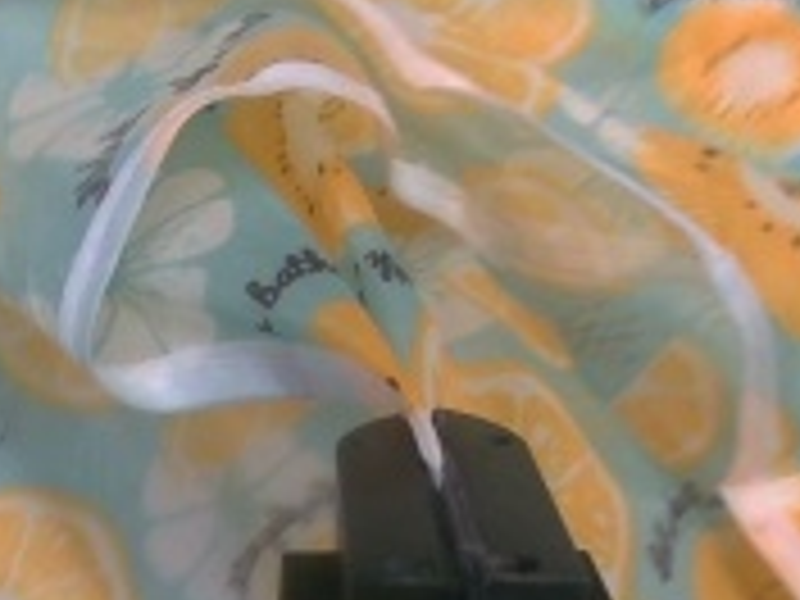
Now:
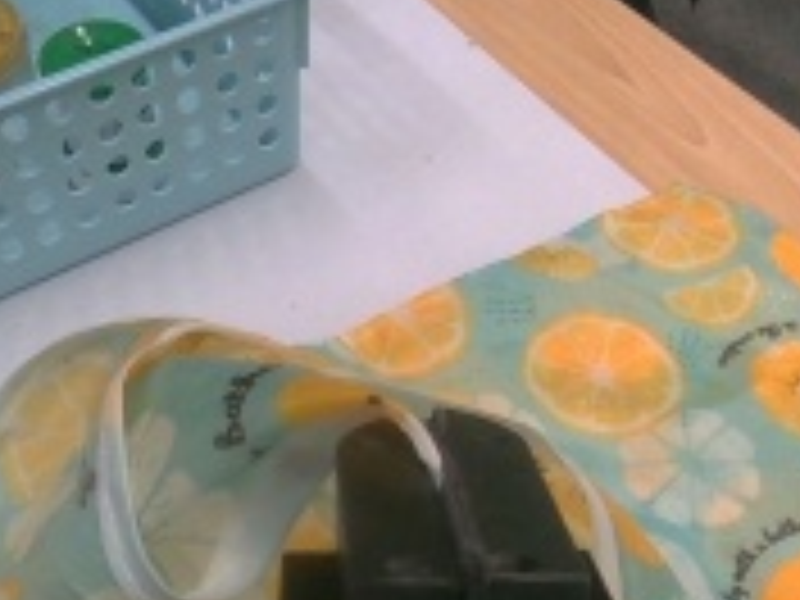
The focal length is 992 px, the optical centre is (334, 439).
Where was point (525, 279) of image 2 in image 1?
out of view
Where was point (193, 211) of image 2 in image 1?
out of view
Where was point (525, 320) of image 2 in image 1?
out of view
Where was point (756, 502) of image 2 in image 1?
out of view
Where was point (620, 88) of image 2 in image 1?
out of view
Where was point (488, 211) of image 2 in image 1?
out of view
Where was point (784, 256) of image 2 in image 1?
out of view
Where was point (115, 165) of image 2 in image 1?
out of view
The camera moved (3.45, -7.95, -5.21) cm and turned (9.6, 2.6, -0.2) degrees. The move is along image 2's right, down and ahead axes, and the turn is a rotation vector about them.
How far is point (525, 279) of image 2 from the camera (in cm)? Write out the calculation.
In image 1: out of view, so can't triangulate
Depth by eye ≈ 34.8 cm
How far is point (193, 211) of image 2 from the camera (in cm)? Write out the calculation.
In image 1: out of view, so can't triangulate
Depth by eye ≈ 38.1 cm
